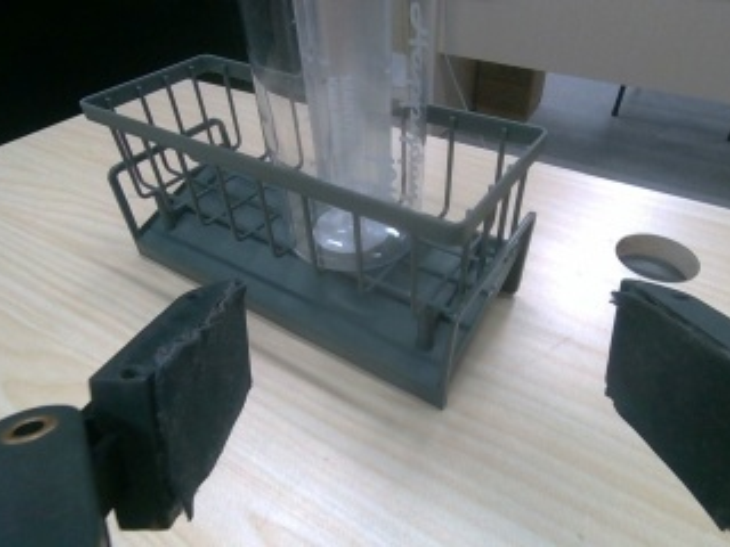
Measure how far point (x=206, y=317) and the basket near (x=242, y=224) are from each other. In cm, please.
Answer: 24.3 centimeters
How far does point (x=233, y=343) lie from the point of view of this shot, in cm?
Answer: 8.8 centimeters
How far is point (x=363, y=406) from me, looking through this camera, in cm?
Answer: 23.8 centimeters
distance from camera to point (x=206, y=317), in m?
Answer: 0.080 meters
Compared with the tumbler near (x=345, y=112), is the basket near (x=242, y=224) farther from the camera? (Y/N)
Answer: Y
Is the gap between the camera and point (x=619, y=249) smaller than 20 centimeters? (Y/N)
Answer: N
